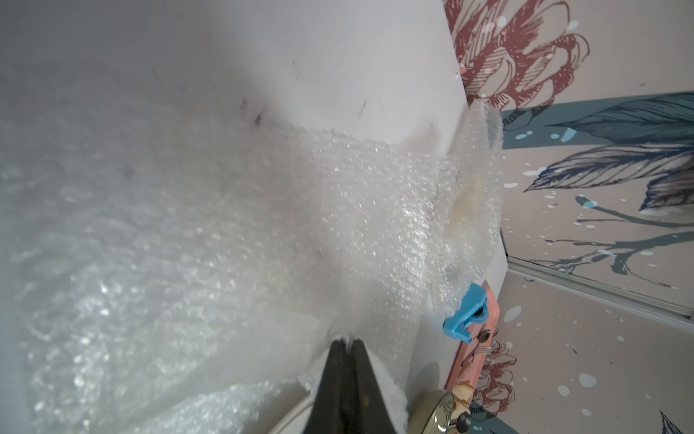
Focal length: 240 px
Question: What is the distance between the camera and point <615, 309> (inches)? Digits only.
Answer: 26.1

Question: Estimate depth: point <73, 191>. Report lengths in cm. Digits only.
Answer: 9.1

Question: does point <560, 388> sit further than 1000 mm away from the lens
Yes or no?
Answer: No

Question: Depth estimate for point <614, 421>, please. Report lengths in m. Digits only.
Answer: 0.588

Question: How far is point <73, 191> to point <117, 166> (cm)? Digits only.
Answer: 1.6

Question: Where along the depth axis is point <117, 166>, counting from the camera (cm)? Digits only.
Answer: 9.8

